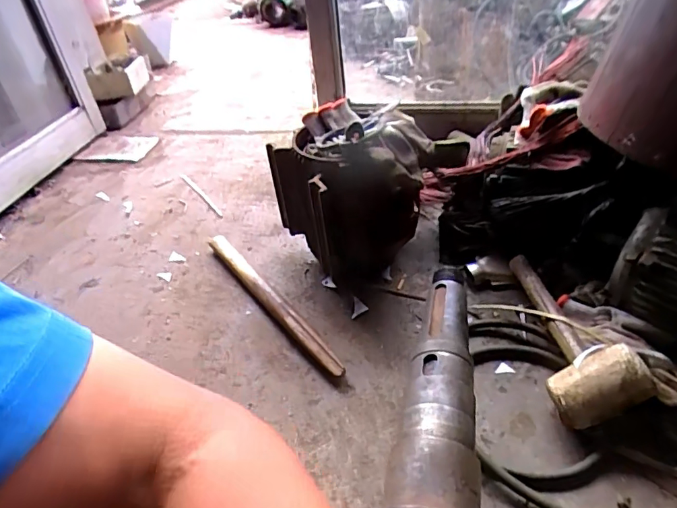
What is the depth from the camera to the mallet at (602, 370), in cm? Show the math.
Edge pixels: (519, 255), (597, 425)
Actual size across the view ≈ 25.1 cm
Size in the image = √((597 − 519)² + (425 − 255)²) = 187 px
Focal length ≈ 480 px
Distance = focal length × actual size / size in the image = 480 × 25.1 / 187 = 64.4 cm
